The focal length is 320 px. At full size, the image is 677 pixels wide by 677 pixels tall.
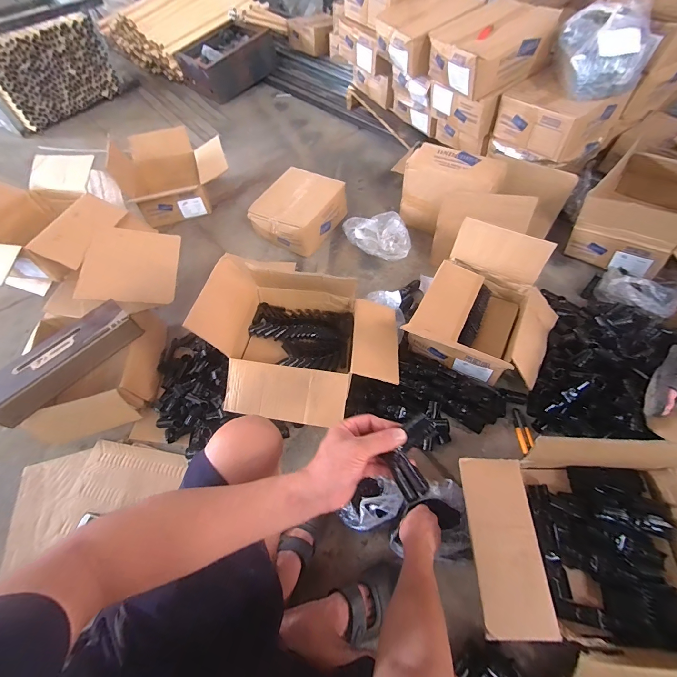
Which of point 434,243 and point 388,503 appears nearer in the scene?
point 388,503

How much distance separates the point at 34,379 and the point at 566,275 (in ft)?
5.451

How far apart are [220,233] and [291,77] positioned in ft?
5.322

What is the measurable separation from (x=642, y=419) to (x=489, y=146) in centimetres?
107.4

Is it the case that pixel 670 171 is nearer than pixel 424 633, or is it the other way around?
pixel 424 633

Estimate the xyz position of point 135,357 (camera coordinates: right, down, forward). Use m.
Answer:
(-0.585, 0.056, 0.928)

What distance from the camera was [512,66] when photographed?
108.3 centimetres

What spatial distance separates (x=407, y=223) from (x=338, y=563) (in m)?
1.152

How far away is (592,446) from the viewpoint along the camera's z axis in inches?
23.58

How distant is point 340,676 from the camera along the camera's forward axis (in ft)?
1.601

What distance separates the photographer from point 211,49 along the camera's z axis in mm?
2062

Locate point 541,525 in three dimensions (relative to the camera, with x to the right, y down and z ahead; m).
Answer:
(0.463, 0.428, 0.734)

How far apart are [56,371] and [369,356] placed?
32.37 inches

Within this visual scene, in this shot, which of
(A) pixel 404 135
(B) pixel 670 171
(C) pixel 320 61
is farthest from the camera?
(C) pixel 320 61

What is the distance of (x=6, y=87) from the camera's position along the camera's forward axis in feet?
5.747

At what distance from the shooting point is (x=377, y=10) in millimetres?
1352

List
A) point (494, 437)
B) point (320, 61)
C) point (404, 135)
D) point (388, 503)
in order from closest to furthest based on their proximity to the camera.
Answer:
point (388, 503)
point (494, 437)
point (404, 135)
point (320, 61)

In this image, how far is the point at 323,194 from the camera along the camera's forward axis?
1.241 m

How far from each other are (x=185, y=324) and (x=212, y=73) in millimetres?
2041

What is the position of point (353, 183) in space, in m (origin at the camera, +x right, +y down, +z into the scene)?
(0.069, -0.734, 1.520)

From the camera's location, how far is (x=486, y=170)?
1.046 meters

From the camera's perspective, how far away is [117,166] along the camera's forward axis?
1321 mm

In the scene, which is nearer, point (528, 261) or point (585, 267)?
point (528, 261)
